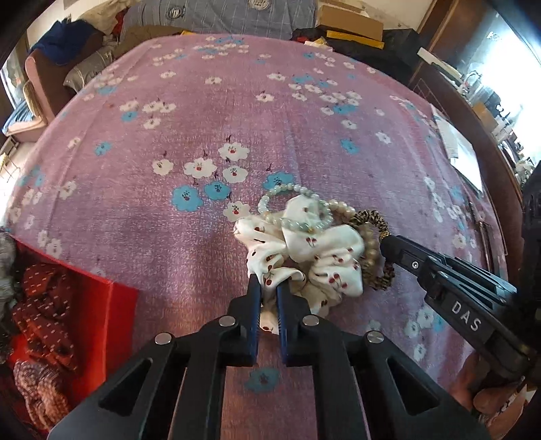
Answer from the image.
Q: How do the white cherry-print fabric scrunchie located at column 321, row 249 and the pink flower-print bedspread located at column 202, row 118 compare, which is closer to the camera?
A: white cherry-print fabric scrunchie
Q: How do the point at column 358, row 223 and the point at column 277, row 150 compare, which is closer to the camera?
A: point at column 358, row 223
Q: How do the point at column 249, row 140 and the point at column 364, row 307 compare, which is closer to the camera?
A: point at column 364, row 307
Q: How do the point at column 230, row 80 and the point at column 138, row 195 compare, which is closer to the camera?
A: point at column 138, row 195
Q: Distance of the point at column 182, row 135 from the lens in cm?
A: 17.8
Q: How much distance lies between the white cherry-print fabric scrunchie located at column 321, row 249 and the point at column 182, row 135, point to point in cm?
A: 16.6
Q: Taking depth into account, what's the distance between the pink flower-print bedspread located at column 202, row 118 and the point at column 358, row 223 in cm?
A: 18.5
